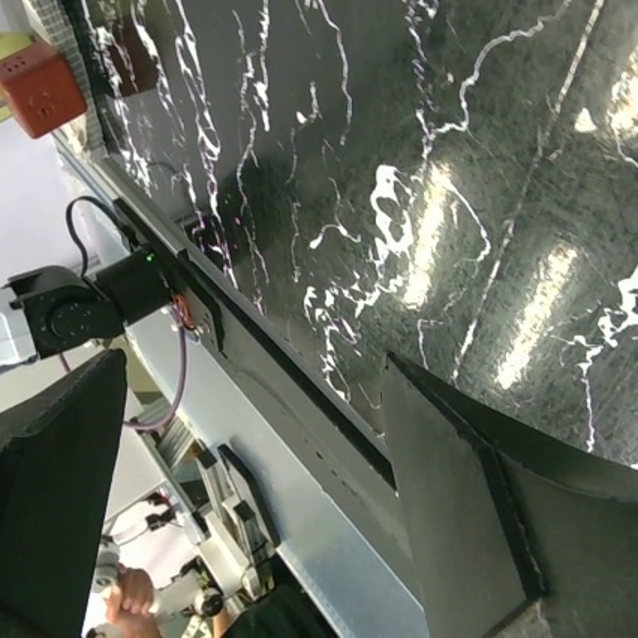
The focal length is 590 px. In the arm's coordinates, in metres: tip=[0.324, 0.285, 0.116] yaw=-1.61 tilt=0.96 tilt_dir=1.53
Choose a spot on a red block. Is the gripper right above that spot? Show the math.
Red block: at (38, 87)
Going straight down, the gripper lands at: (523, 198)
Error right in the image ≈ -0.400 m
Error up in the image ≈ -0.138 m (measured parallel to the ground, though from here the point appears above the landing spot)
Image right, in the arm's axes = (cos(yaw), sin(yaw)) = (cos(-1.61), sin(-1.61)) = (-0.039, -0.999)
Image up, in the arm's axes = (-sin(yaw), cos(yaw)) = (0.999, -0.039)
Move = error right · image right + error up · image up = -0.400 · (-0.039, -0.999) + (-0.138) · (0.999, -0.039) = (-0.122, 0.405) m
Goal = tip + move = (0.324, 0.285) + (-0.122, 0.405) = (0.202, 0.690) m
Distance to move = √((-0.122)² + 0.405²) = 0.423 m
Lined up (within 0.02 m)? 0.423 ≥ 0.02, so no
